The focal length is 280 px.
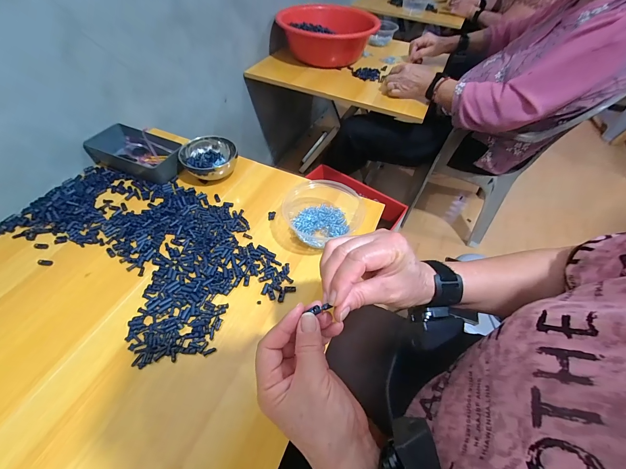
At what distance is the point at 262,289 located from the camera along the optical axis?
0.426 m

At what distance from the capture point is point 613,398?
17.2 cm

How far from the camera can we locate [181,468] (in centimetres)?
29.7

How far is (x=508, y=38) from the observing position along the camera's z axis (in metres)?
0.907

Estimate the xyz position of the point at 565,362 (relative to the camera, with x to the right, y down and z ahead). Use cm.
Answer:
(18.7, 9.5, 20.4)

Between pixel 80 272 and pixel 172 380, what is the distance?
237 millimetres

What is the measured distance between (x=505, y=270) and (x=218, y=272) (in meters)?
0.393

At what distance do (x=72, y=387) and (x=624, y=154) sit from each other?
2390 millimetres

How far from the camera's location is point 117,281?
42.5 cm

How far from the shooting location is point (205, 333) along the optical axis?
0.381 meters

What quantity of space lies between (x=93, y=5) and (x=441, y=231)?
3.981 ft

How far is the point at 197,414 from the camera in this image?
32.9 cm

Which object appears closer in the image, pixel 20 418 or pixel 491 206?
pixel 20 418

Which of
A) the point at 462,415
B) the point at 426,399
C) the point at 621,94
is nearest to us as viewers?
the point at 462,415

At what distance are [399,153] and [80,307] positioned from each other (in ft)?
2.803

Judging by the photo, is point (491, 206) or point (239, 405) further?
point (491, 206)

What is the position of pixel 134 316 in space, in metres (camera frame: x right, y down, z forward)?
(-0.251, 0.116, 0.388)

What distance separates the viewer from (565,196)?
4.832 ft

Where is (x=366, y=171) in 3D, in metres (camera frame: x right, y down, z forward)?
(0.283, -0.336, 1.460)

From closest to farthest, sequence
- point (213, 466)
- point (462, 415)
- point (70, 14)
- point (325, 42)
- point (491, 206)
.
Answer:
point (462, 415)
point (213, 466)
point (70, 14)
point (325, 42)
point (491, 206)

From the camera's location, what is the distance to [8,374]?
339mm

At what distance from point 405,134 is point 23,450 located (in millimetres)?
964

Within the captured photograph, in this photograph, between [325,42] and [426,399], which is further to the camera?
[325,42]
